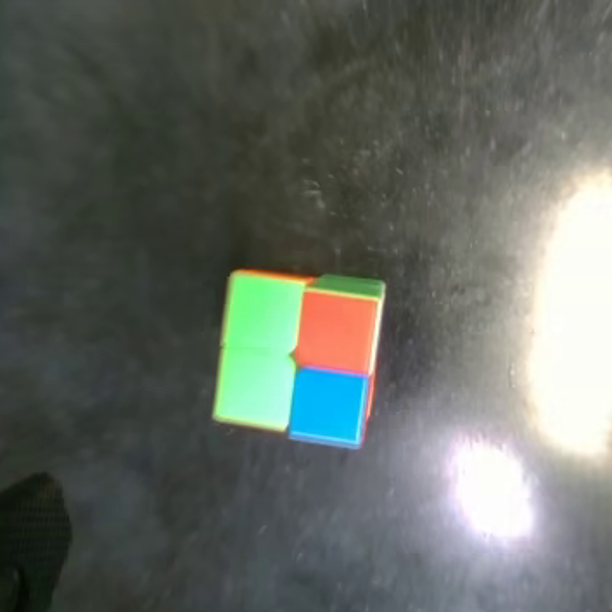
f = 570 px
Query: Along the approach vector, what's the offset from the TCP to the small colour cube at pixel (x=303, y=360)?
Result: 8.8 cm.
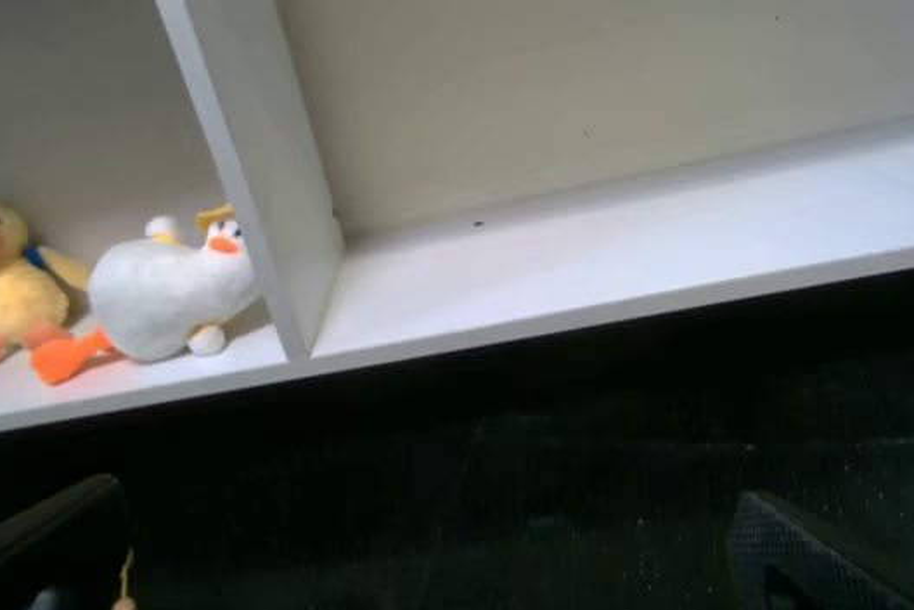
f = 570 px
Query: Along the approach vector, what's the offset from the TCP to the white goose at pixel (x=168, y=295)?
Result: 22.4 cm.
